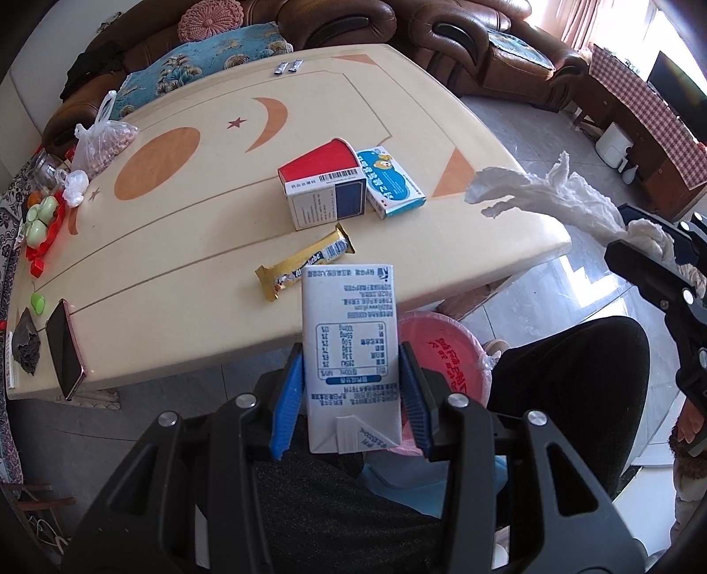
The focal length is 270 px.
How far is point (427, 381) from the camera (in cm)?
9.0
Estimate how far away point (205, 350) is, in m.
0.256
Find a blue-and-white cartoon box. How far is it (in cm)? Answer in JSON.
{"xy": [391, 183], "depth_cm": 31.4}
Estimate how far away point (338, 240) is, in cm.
27.8
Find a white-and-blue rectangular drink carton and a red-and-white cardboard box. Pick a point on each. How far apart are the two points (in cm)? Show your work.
White-and-blue rectangular drink carton: at (351, 358), depth ~ 10.7 cm
Red-and-white cardboard box: at (325, 185), depth ~ 26.2 cm
Offset across the image ~ 13.3 cm
Depth offset = 26.2 - 10.7 = 15.5 cm
Total distance = sqrt(offset across the image**2 + depth offset**2) = sqrt(13.3**2 + 15.5**2) = 20.4 cm
